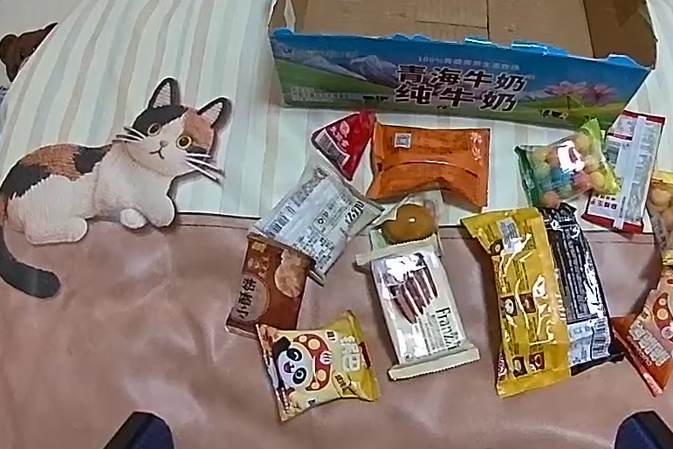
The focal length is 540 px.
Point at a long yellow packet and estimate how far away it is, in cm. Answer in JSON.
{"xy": [523, 300], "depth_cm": 43.1}
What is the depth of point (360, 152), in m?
0.479
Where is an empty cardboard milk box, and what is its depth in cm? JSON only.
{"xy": [459, 83], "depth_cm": 44.6}
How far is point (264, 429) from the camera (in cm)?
41.0
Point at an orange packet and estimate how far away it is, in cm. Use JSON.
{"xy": [433, 162], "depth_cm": 47.2}
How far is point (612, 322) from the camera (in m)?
0.430
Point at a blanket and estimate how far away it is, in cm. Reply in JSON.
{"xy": [109, 362], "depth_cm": 41.5}
